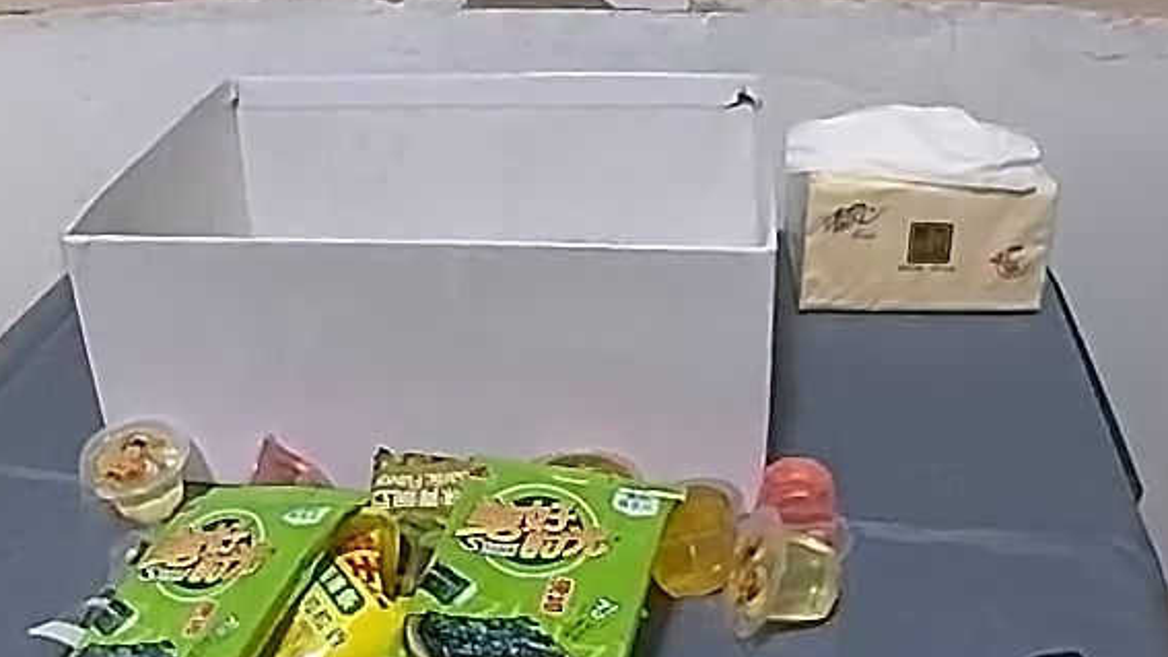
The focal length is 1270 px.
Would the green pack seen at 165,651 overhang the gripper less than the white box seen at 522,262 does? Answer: Yes.
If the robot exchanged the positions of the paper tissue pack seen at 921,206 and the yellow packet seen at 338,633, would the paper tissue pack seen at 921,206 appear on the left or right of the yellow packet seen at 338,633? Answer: Left.
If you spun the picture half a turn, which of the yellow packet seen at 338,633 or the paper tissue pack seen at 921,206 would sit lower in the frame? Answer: The paper tissue pack.
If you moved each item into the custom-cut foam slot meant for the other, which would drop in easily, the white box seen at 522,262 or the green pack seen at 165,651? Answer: The green pack.
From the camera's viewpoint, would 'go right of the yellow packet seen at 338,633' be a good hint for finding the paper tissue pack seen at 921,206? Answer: Yes.
